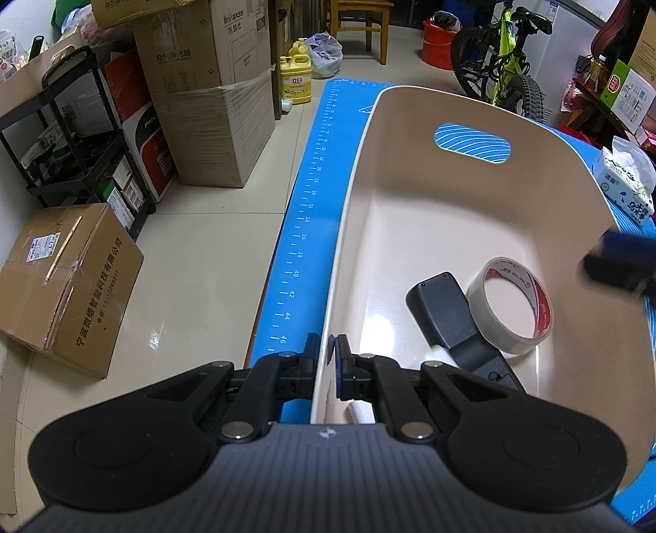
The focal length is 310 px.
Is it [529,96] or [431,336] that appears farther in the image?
[529,96]

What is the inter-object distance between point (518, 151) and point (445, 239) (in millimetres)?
120

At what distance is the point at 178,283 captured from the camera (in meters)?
0.77

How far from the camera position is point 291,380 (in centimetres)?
9.6

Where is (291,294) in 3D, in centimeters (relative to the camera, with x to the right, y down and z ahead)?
(-3.1, 2.1, 24.0)

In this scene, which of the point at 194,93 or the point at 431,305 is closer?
the point at 431,305

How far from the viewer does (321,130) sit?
1.233ft

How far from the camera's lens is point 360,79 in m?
1.47

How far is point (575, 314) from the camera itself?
0.622 feet

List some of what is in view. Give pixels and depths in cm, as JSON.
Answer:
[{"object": "beige plastic bin", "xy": [410, 135], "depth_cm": 26.1}, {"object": "red-and-white core", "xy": [513, 305], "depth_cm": 23.7}]

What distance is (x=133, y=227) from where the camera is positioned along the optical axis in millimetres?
813

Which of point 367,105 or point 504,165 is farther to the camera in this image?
point 367,105

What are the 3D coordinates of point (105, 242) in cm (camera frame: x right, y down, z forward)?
(-55.6, -6.1, 60.6)

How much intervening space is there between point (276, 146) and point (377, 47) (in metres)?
1.47

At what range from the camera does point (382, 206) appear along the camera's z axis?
29.9 centimetres

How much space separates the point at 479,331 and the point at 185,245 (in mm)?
832

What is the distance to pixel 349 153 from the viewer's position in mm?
346

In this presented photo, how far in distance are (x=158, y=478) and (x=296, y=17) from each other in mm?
1946
